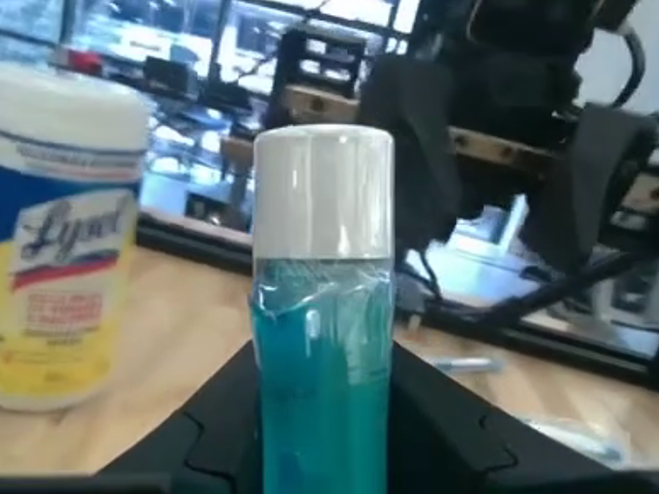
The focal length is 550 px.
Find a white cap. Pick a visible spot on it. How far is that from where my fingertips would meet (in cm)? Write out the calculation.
Where the fingertips would meet: pixel (320, 360), depth ≈ 11.0 cm
White cap: pixel (324, 164), depth ≈ 8.4 cm
Ahead = object depth − fingertip depth = 8.4 − 11.0 = -2.6 cm
Right of the fingertips ≈ -0.2 cm
Down from the fingertips ≈ -3.4 cm
Distance = √(ahead² + right² + down²) = √((-2.6)² + (-0.2)² + (-3.4)²) = 4.3 cm
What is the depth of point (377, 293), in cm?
8.6
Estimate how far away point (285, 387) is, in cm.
8.4
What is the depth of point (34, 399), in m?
0.358
